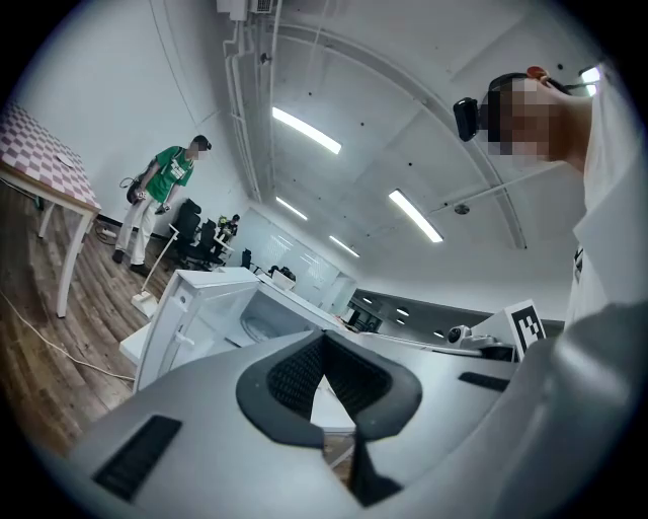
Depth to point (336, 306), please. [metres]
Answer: About 5.845 metres
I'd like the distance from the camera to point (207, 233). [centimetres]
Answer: About 283.2 centimetres
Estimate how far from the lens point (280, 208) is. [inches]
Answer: About 231.9 inches
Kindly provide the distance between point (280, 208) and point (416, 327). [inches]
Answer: About 308.4 inches
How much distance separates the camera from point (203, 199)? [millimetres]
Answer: About 3127 millimetres
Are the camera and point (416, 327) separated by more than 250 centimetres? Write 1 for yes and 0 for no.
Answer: 1
